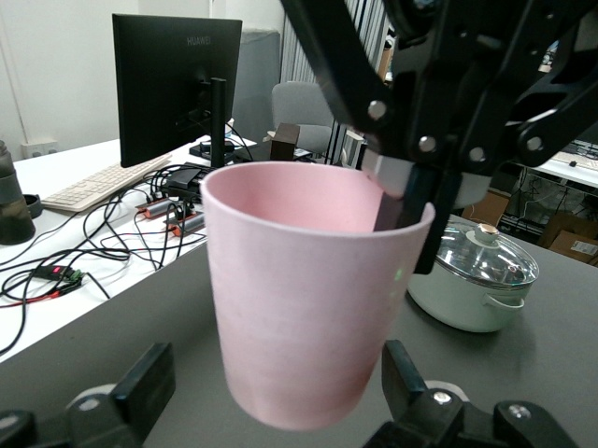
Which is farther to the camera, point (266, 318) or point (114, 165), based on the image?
point (114, 165)

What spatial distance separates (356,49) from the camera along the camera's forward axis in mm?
116

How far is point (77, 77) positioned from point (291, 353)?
8.402ft

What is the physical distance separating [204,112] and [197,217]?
31.9cm

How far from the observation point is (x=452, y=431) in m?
0.093

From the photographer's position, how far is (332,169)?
0.569 feet

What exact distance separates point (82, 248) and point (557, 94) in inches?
34.68

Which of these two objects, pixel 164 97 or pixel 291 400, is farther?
pixel 164 97

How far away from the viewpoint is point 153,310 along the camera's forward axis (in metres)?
0.672

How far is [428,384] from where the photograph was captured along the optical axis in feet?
1.918

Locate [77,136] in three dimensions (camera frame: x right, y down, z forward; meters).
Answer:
(-1.401, -0.568, 2.234)

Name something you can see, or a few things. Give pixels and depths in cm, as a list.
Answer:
- grey chair (305, 104): 223.0 cm
- white desk (65, 233): 83.1 cm
- pale keyboard (103, 182): 101.8 cm
- black monitor (172, 83): 86.8 cm

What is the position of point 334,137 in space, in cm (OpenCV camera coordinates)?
(11.8, -32.6, 130.7)

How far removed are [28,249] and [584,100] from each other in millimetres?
941

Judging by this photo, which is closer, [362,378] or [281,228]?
[281,228]

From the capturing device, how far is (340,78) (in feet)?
0.392

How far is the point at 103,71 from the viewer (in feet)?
7.320

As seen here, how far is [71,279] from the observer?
0.704 metres
